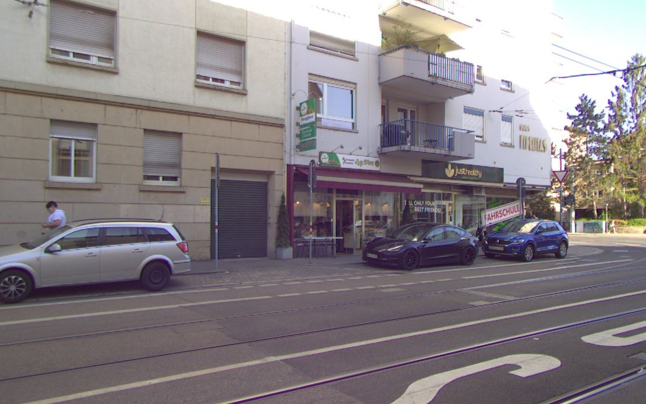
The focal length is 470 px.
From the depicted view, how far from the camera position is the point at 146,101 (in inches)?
541

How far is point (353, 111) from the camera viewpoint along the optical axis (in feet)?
61.2

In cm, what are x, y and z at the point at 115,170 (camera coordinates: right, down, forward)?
(-603, -90, 1327)

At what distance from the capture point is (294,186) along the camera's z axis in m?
17.8

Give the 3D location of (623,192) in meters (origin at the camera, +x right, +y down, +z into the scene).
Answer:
(33.64, -1.02, 53.81)

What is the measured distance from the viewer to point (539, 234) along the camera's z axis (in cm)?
1878

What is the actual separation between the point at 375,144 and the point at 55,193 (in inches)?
466

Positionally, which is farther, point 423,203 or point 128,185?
point 423,203

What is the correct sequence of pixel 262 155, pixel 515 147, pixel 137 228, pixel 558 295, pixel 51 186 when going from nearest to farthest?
pixel 558 295
pixel 137 228
pixel 51 186
pixel 262 155
pixel 515 147

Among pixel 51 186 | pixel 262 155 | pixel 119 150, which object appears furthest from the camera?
pixel 262 155

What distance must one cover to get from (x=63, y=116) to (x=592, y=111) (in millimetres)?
63472

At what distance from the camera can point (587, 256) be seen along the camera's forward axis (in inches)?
706

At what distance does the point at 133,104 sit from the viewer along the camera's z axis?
44.6 feet

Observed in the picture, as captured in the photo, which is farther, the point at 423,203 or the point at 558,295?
the point at 423,203

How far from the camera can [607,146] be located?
58.8m

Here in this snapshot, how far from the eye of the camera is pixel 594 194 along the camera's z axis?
188 feet

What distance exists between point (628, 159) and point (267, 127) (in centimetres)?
6544

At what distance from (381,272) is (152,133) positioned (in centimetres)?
800

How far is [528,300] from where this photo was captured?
828 cm

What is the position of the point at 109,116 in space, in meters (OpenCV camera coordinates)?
(-6.16, -2.38, 13.22)

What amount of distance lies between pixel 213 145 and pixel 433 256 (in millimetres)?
8133

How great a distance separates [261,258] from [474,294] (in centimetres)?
807

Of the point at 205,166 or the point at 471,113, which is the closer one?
the point at 205,166
